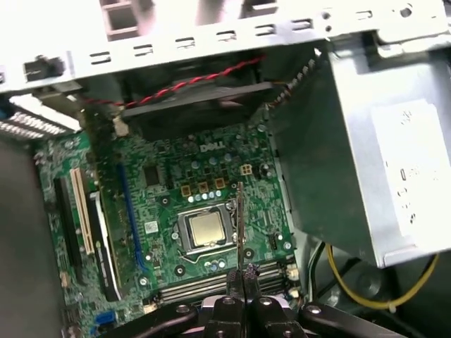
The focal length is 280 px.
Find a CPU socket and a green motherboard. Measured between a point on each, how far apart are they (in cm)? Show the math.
CPU socket: at (206, 228), depth ≈ 29.2 cm
Green motherboard: at (166, 202), depth ≈ 29.5 cm
Gap across the image ≈ 5.0 cm
Depth gap = 29.5 − 29.2 = 0.3 cm
Distance = √(gap across the image² + depth gap²) = √(5.0² + 0.3²) = 5.0 cm
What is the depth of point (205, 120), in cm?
22.6
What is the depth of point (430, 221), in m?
0.170
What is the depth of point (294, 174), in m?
0.279
